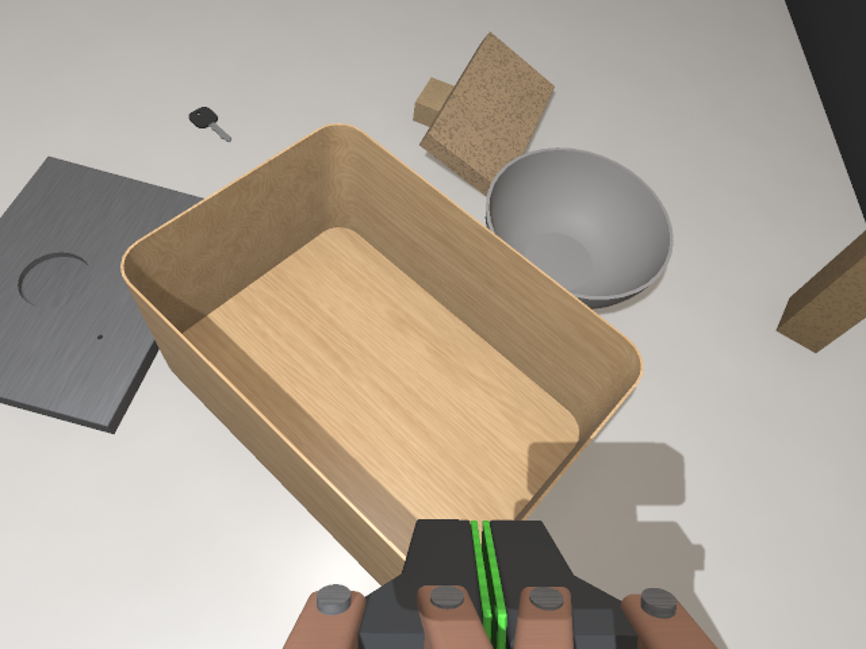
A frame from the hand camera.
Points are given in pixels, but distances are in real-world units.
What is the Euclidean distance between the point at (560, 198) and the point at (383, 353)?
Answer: 23.6 cm
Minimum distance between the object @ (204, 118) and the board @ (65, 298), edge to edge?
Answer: 8.4 cm
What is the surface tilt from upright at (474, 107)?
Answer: 67°
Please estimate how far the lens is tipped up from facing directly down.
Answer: 31°
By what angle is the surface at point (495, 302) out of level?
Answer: 90°
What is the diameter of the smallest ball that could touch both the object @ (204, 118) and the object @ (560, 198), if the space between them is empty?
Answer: 26.5 cm
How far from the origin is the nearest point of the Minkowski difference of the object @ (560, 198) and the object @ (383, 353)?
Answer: 3.2 cm
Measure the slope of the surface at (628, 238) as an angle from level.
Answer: 54°
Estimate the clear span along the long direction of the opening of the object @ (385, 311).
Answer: 29.1 cm
